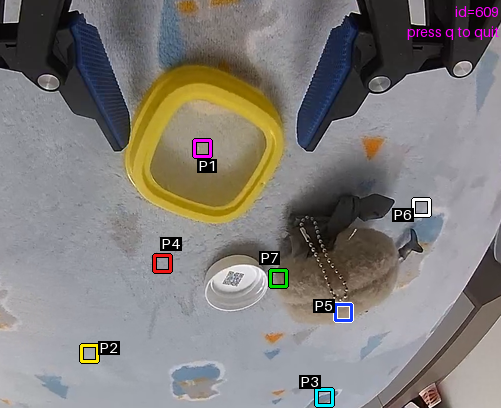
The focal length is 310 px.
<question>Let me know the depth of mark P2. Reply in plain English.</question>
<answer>Roughly 20.3 cm.</answer>
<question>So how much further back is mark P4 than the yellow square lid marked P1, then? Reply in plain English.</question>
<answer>2.9 cm more distance.</answer>
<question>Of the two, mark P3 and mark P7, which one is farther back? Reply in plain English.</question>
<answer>Mark P3 is the farther one.</answer>
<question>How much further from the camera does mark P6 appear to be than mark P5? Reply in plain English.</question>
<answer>Looks like 6.8 cm.</answer>
